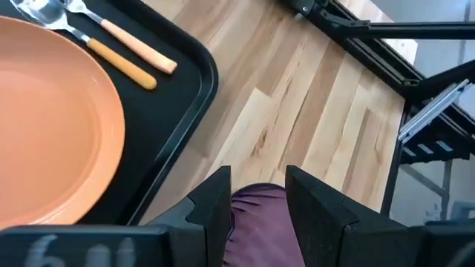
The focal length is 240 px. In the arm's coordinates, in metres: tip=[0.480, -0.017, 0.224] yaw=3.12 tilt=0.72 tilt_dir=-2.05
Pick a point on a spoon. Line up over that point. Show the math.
Spoon: at (45, 14)
Where the gripper would land: (184, 196)
Offset right in the image ≈ -0.187 m
Offset up in the image ≈ 0.214 m
Image right, in the arm's axes = (cos(yaw), sin(yaw)) = (cos(3.12), sin(3.12)) = (-1.000, 0.022)
Image up, in the arm's axes = (-sin(yaw), cos(yaw)) = (-0.022, -1.000)
Move = offset right × image right + offset up × image up = -0.187 × (-1.000, 0.022) + 0.214 × (-0.022, -1.000) = (0.182, -0.218) m
Goal = tip + move = (0.480, -0.017) + (0.182, -0.218) = (0.662, -0.235) m
Distance to move = √(0.182² + (-0.218)²) = 0.284 m
Lined up before moving (within 0.02 m)? 0.284 ≥ 0.02, so no
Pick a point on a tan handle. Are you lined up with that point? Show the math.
Tan handle: at (157, 59)
Where the gripper would land: (184, 196)
Offset right in the image ≈ -0.051 m
Offset up in the image ≈ 0.181 m
Image right, in the arm's axes = (cos(yaw), sin(yaw)) = (cos(3.12), sin(3.12)) = (-1.000, 0.022)
Image up, in the arm's axes = (-sin(yaw), cos(yaw)) = (-0.022, -1.000)
Move = offset right × image right + offset up × image up = -0.051 × (-1.000, 0.022) + 0.181 × (-0.022, -1.000) = (0.047, -0.182) m
Goal = tip + move = (0.480, -0.017) + (0.047, -0.182) = (0.527, -0.199) m
Distance to move = √(0.047² + (-0.182)²) = 0.188 m
Lined up (within 0.02 m)? 0.188 ≥ 0.02, so no
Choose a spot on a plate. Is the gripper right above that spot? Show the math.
Plate: at (63, 125)
Where the gripper would land: (184, 196)
Offset right in the image ≈ -0.147 m
Offset up in the image ≈ 0.077 m
Image right, in the arm's axes = (cos(yaw), sin(yaw)) = (cos(3.12), sin(3.12)) = (-1.000, 0.022)
Image up, in the arm's axes = (-sin(yaw), cos(yaw)) = (-0.022, -1.000)
Move = offset right × image right + offset up × image up = -0.147 × (-1.000, 0.022) + 0.077 × (-0.022, -1.000) = (0.145, -0.080) m
Goal = tip + move = (0.480, -0.017) + (0.145, -0.080) = (0.625, -0.097) m
Distance to move = √(0.145² + (-0.080)²) = 0.166 m
Lined up (within 0.02 m)? 0.166 ≥ 0.02, so no
